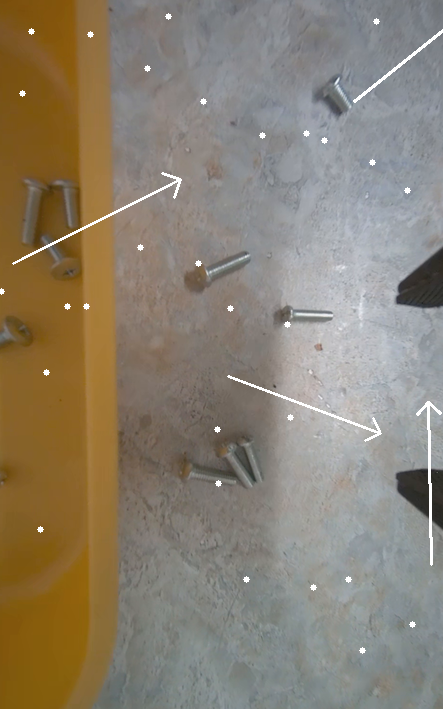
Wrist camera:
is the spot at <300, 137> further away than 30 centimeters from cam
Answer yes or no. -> No.
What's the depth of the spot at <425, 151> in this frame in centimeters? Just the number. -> 16.1
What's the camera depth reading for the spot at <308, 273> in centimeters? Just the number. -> 14.9
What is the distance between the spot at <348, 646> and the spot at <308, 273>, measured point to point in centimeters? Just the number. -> 18.6
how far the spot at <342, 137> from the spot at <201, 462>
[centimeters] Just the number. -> 15.7
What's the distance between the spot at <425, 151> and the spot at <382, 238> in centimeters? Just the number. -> 4.6
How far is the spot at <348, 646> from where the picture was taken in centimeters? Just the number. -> 14.9
